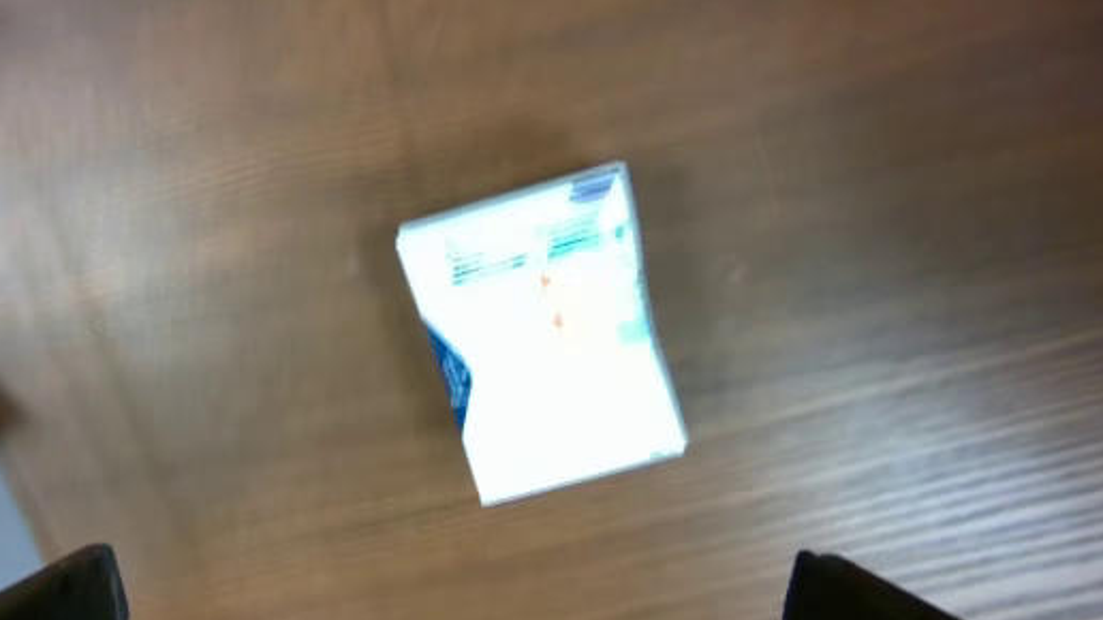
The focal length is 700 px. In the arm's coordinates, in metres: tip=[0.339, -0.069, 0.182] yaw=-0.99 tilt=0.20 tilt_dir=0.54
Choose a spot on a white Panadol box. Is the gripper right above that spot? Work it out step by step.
White Panadol box: at (524, 261)
Spot straight below the gripper: (471, 324)
Gap right in the picture ≈ 0.018 m
Gap up in the picture ≈ 0.023 m
Picture right, in the arm's axes = (cos(yaw), sin(yaw)) = (cos(-0.99), sin(-0.99)) = (0.549, -0.836)
Picture up, in the arm's axes = (-sin(yaw), cos(yaw)) = (0.836, 0.549)
Move = gap right × picture right + gap up × picture up = 0.018 × (0.549, -0.836) + 0.023 × (0.836, 0.549) = (0.029, -0.002) m
New position = tip + move = (0.339, -0.069) + (0.029, -0.002) = (0.368, -0.071) m
Distance to move = √(0.029² + (-0.002)²) = 0.029 m
Lined up (within 0.02 m)? 0.029 ≥ 0.02, so no
